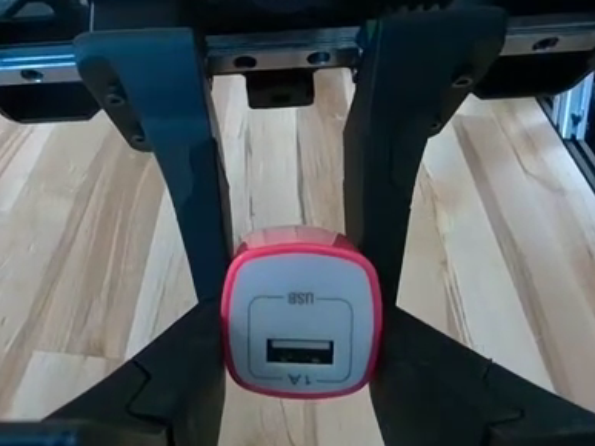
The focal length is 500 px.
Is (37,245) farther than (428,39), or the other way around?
(37,245)

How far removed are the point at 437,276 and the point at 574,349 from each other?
0.270ft

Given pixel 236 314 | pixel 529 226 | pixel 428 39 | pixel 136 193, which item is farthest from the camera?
pixel 529 226

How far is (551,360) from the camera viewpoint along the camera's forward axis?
0.928ft

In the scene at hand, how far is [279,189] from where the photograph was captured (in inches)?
13.41

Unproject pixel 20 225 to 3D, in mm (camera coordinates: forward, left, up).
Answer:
(278, 163, -1)

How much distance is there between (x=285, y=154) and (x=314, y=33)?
0.236 m

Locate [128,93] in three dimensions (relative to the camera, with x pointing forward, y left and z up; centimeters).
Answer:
(11.2, 3.9, 3.0)

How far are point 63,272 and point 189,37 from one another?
19.8cm

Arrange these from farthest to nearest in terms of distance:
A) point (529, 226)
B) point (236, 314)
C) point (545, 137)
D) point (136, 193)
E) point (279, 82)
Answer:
point (545, 137) > point (529, 226) > point (136, 193) > point (279, 82) > point (236, 314)

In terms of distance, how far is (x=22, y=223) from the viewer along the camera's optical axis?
0.279m

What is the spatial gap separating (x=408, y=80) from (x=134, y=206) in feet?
0.752

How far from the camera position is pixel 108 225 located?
0.291 meters

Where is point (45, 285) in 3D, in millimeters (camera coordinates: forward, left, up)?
(254, 136, -33)

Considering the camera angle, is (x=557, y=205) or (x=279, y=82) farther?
(x=557, y=205)

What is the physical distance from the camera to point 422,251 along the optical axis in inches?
12.73

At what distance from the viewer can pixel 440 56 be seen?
11.3 cm

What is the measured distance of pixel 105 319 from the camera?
247 mm

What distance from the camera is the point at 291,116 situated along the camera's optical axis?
15.93 inches

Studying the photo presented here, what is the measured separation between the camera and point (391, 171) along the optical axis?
118 millimetres

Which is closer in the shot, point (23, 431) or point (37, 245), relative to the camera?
point (23, 431)

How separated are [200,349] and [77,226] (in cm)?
23.7

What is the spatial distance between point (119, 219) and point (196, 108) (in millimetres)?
203
